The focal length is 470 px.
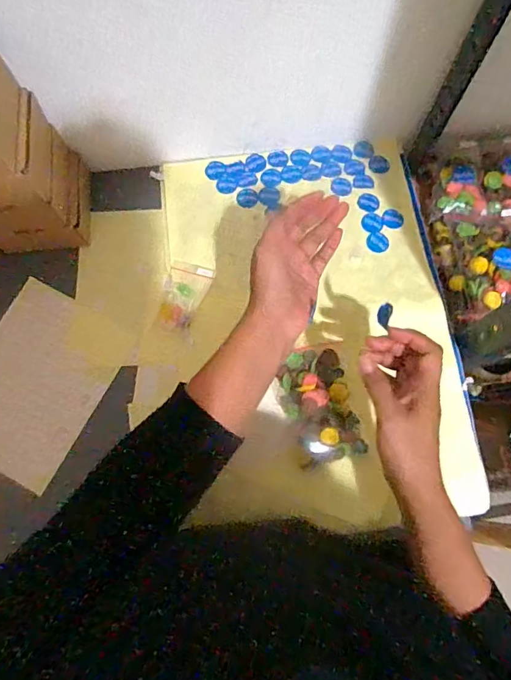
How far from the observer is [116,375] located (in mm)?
558

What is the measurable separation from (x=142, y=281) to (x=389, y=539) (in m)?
0.387

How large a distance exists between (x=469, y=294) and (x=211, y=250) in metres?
0.316

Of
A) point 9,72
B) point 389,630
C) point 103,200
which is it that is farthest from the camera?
point 103,200

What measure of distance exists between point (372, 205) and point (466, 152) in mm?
133

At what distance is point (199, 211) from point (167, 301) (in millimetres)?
127

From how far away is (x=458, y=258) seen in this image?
0.581 meters

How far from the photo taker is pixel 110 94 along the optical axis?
1.691ft

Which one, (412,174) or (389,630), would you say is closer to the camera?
(389,630)

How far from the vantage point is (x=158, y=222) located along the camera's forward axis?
0.592 metres

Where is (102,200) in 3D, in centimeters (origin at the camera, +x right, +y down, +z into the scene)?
(-22.1, -20.5, 67.0)

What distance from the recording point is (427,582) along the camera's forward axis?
39.5 cm

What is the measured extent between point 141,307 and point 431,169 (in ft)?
1.329

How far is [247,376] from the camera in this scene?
1.357 feet

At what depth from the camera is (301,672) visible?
1.292ft

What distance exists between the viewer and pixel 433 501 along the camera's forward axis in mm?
404

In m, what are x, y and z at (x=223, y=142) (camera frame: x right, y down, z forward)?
(-0.042, -0.261, 0.602)

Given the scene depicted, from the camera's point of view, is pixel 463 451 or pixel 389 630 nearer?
pixel 389 630

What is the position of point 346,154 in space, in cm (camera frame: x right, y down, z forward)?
(12.1, -25.1, 61.4)

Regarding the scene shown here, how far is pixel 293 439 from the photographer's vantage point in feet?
1.688

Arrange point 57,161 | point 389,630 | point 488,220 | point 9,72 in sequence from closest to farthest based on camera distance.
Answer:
1. point 389,630
2. point 9,72
3. point 57,161
4. point 488,220

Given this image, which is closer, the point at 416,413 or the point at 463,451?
the point at 416,413

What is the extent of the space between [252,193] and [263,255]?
230mm
